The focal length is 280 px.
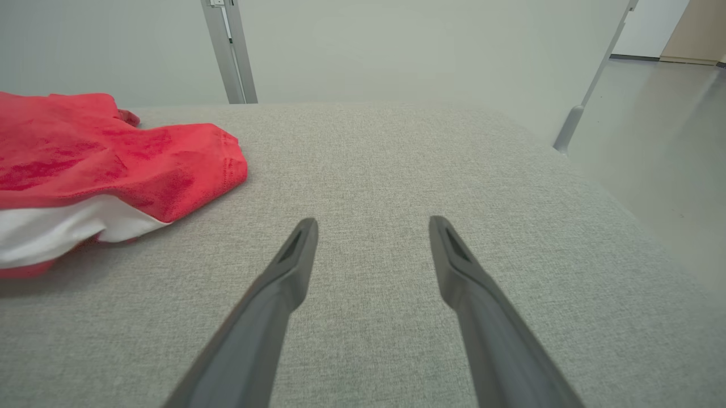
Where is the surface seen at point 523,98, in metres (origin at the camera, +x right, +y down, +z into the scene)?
(0.479, -0.310, 0.818)

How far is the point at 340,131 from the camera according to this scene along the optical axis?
347mm

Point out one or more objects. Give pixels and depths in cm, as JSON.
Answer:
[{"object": "garment", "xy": [102, 164], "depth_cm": 19.9}, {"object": "metal post", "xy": [226, 51], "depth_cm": 65.6}]

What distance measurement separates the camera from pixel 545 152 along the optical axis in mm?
357

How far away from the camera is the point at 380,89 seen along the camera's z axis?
2.489ft

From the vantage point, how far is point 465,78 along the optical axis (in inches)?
30.03

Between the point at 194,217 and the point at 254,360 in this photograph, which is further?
the point at 194,217

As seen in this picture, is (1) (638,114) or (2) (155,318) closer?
(2) (155,318)

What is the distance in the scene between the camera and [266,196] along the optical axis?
0.807 ft

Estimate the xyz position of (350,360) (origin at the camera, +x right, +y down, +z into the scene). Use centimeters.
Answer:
(-0.7, 9.0, 15.9)

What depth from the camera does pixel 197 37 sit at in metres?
0.629

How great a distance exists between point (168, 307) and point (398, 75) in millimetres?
730

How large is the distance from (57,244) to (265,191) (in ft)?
0.449

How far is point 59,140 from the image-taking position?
20.7 centimetres

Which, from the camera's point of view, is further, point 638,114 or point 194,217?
point 638,114

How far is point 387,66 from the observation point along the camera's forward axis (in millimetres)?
721

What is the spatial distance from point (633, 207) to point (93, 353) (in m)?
1.822

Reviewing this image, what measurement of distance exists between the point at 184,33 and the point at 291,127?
506 millimetres
